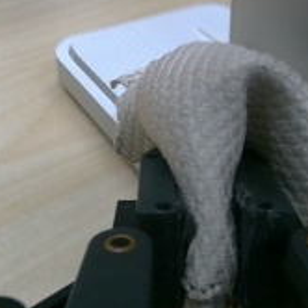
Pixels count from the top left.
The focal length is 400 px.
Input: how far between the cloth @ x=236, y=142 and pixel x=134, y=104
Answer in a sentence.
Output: My estimate is 3.7 centimeters.
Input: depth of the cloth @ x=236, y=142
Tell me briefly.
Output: Maybe 8.8 centimeters.
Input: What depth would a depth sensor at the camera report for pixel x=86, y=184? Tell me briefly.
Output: Maybe 16.6 centimeters.
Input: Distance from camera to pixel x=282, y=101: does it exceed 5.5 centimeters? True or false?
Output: True.
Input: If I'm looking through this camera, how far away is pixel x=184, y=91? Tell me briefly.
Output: 9.0 centimeters from the camera.
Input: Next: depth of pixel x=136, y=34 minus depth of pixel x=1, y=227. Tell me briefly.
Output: Just about 5.5 centimeters.
